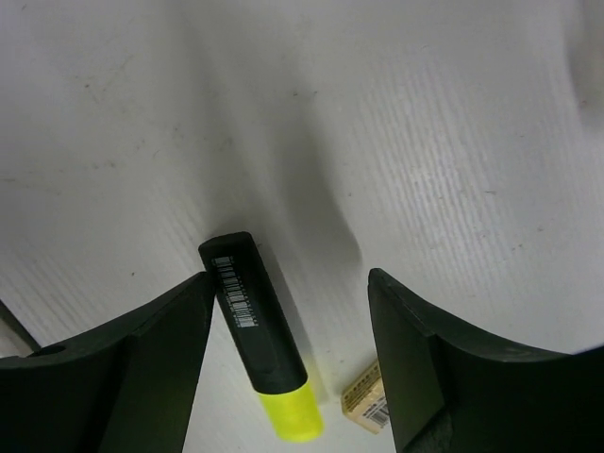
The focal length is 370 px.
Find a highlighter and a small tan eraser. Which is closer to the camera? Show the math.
Highlighter: pixel (257, 326), depth ≈ 15.2 cm
Small tan eraser: pixel (368, 409), depth ≈ 17.4 cm
Comparison: 15.2 < 17.4
Answer: highlighter
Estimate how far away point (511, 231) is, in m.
0.157
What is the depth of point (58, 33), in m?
0.128
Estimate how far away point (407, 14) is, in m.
0.128
